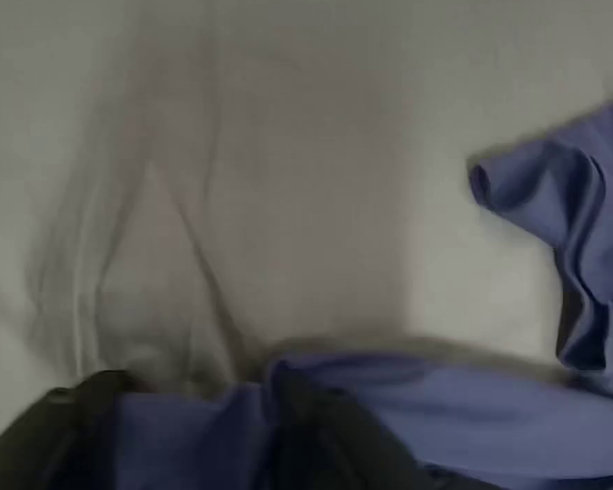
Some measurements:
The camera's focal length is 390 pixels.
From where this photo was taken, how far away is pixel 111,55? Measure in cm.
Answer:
About 11.3 cm.
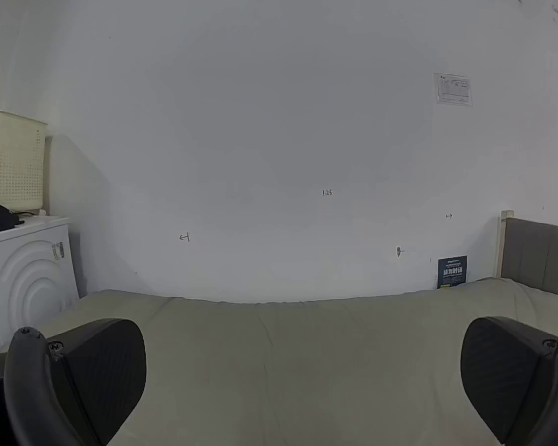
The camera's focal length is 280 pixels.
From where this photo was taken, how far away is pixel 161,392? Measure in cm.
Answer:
About 59.7 cm.
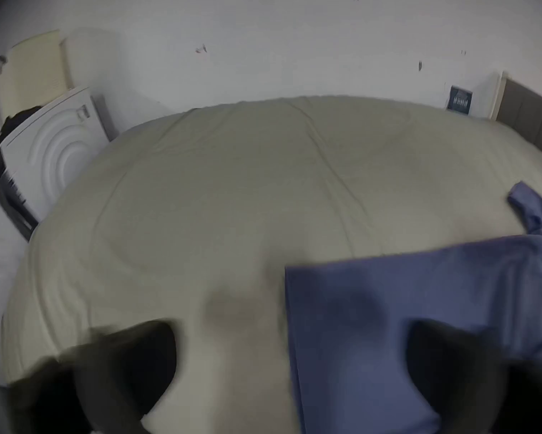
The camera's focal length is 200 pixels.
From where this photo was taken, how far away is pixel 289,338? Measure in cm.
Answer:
About 15.2 cm.
